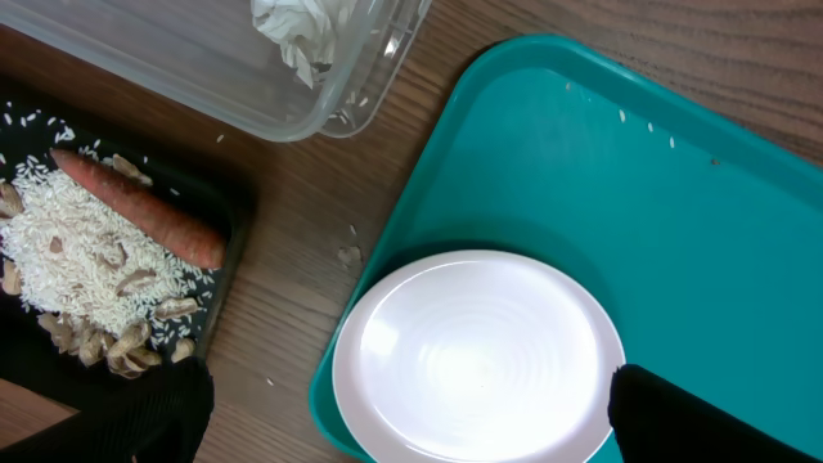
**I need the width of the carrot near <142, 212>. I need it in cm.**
Around 2.1 cm across.

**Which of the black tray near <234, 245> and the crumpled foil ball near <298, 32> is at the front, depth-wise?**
The crumpled foil ball, I think.

